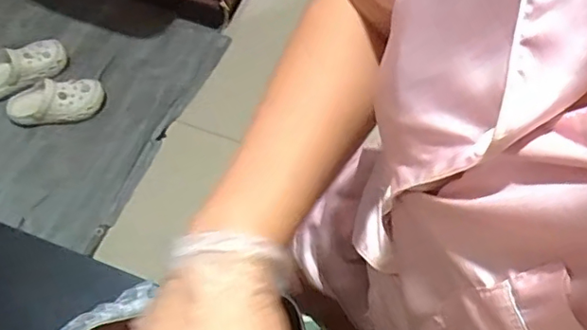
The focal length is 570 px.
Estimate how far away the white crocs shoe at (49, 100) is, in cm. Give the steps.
Edge pixels: (5, 106), (105, 97)
Real span across the view ≈ 26.7 cm
Apparent span = sqrt((105 - 5)^2 + (106 - 97)^2) = 100 px
Depth = focal length * real span / apparent span = 570 * 26.7 / 100 = 152.2 cm
